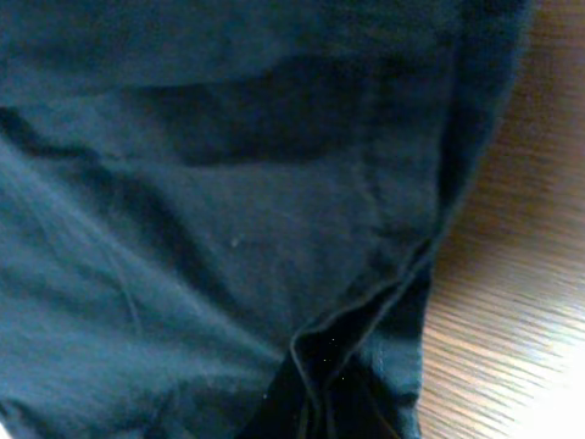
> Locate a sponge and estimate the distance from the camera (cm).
no sponge in view
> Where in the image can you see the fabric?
(173, 183)
